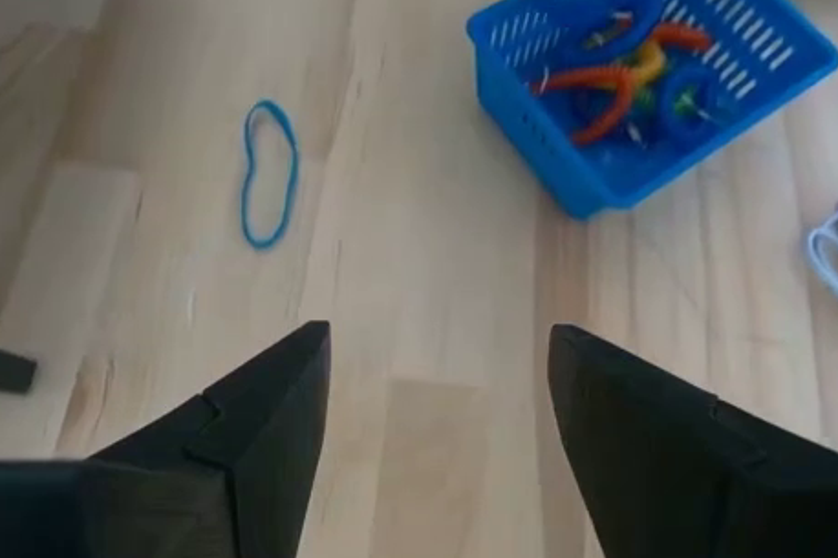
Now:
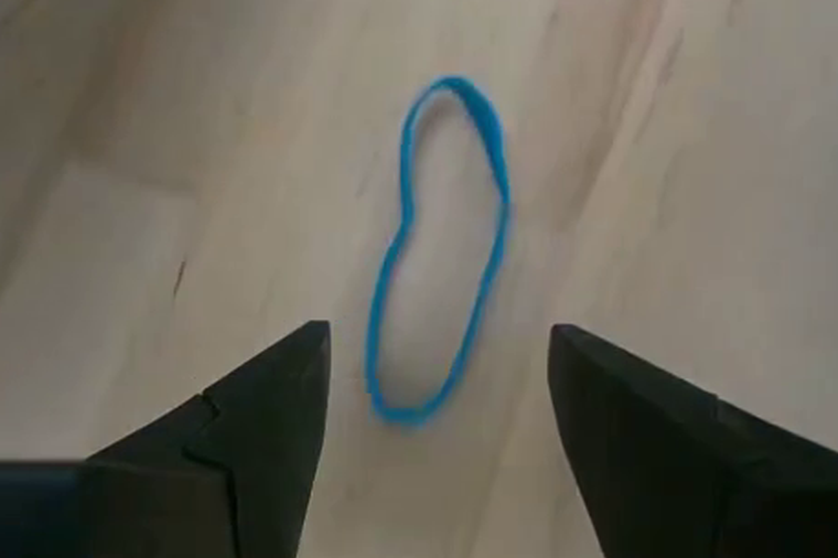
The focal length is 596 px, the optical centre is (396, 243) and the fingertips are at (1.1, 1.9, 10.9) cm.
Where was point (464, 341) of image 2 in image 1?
[284, 211]
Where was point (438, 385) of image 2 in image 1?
[275, 228]
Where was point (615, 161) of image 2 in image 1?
[341, 132]
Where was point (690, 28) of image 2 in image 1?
[366, 72]
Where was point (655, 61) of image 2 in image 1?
[353, 88]
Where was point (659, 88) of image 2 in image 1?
[356, 101]
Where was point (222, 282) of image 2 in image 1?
[161, 207]
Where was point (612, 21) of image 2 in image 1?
[332, 71]
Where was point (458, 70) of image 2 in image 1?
[266, 97]
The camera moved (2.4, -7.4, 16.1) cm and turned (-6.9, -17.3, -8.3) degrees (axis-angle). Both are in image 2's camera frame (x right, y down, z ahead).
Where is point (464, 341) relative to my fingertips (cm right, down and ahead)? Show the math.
In image 1: (284, 211)
Lens distortion: small
Corrected for the turn = (284, 211) rotated by (6.9, 17.3, 8.3) degrees = (476, 136)
Parallax in y = 136 − 341 = -205 px
Pixels from centre = 136 − 243 = -107 px
Depth = (focal length × move down − pixels from centre × move ahead) / parallax = (596 × (-7.4) − (-107) × 16.1) / (-205) = (-4410.4 − (-1722.7)) / (-205) = -2687.7 / (-205) = 13.1 cm
Right of the camera = (x − centre x) × depth / focal length = (464 − 396) × 13.1 / 596 = 1.5 cm
Down from the camera = (y − centre y) × depth / focal length = (341 − 243) × 13.1 / 596 = 2.2 cm
From the fingertips = (right, down, depth) − fingertips = (1.5, 2.2, 13.1) − (1.1, 1.9, 10.9) = (0.4, 0.3, 2.2) cm
Between the fingers? no
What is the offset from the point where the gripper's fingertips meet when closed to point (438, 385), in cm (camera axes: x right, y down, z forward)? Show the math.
In image 1: (275, 228)
Lens distortion: small
Corrected for the turn = (275, 228) rotated by (6.9, 17.3, 8.3) degrees = (465, 152)
Parallax in y = 152 − 385 = -233 px
Pixels from centre = 152 − 243 = -91 px
Depth = (focal length × move down − pixels from centre × move ahead) / parallax = (596 × (-7.4) − (-91) × 16.1) / (-233) = (-4410.4 − (-1465.1)) / (-233) = -2945.3 / (-233) = 12.6 cm
Right of the camera = (x − centre x) × depth / focal length = (438 − 396) × 12.6 / 596 = 0.9 cm
Down from the camera = (y − centre y) × depth / focal length = (385 − 243) × 12.6 / 596 = 3.0 cm
From the fingertips = (right, down, depth) − fingertips = (0.9, 3.0, 12.6) − (1.1, 1.9, 10.9) = (-0.2, 1.1, 1.7) cm
Between the fingers? maybe
